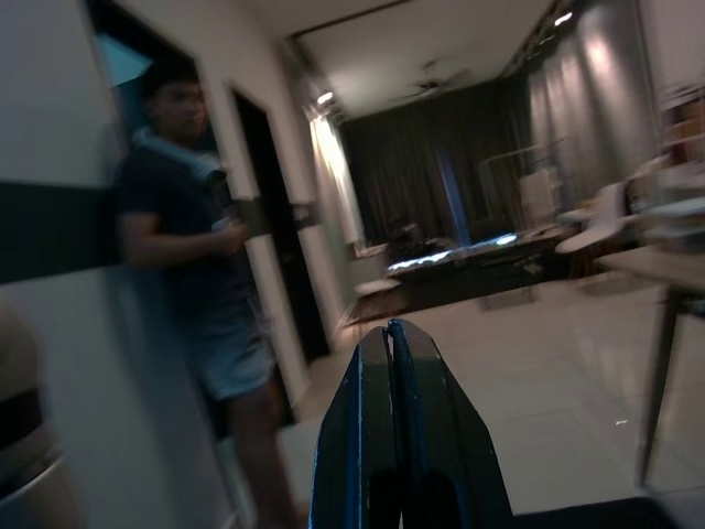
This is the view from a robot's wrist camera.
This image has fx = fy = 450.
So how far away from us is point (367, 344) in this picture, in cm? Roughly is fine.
It's 9 centimetres away.

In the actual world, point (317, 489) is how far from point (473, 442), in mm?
It's about 26 millimetres.

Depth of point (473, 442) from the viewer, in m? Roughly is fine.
Depth: 0.07 metres.

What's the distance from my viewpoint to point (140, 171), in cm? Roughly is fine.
That's 97 centimetres.

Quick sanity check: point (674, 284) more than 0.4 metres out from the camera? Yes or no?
Yes

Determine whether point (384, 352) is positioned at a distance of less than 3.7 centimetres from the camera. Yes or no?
No

